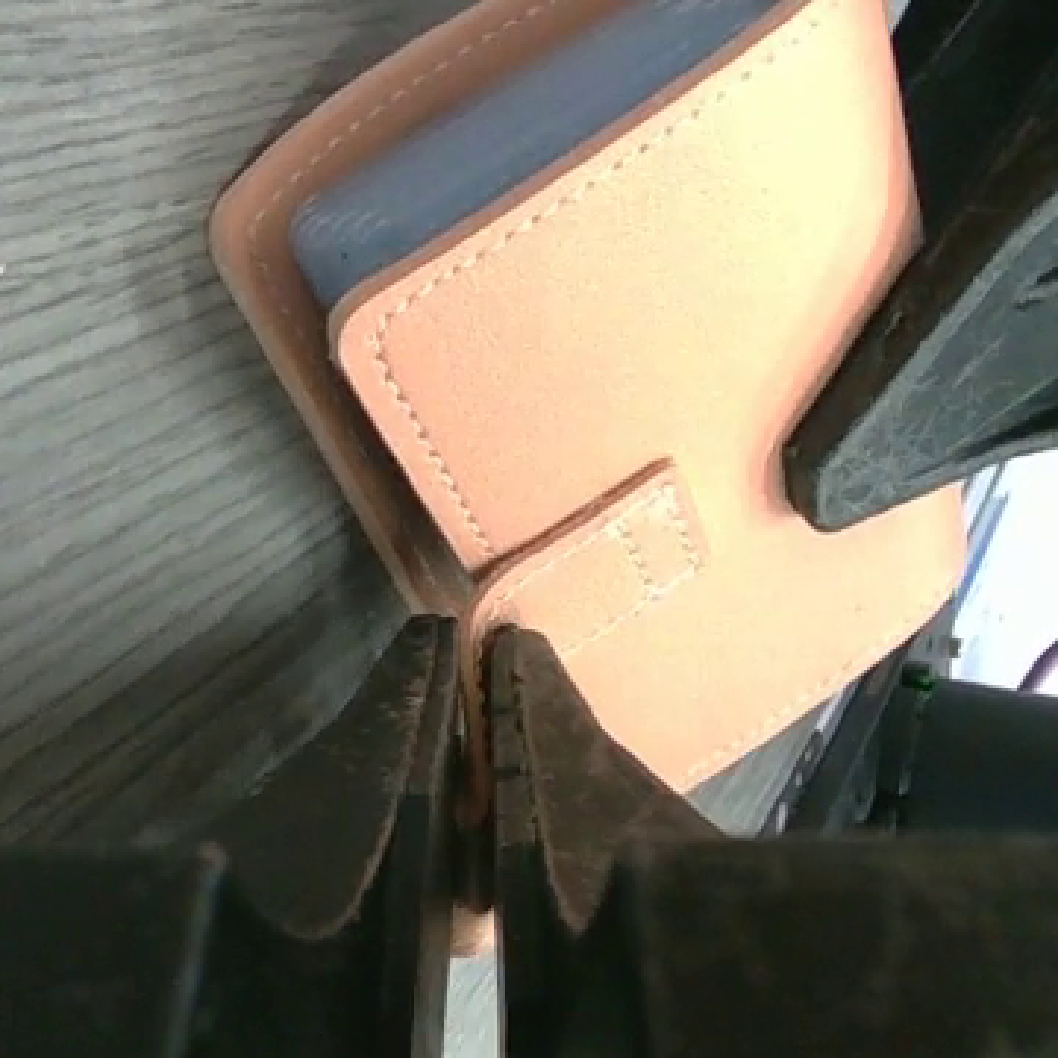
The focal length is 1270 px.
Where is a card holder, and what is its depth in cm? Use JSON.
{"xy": [562, 324], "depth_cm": 12.6}
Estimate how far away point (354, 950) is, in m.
0.072
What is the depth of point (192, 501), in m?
0.125
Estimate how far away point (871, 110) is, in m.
0.132
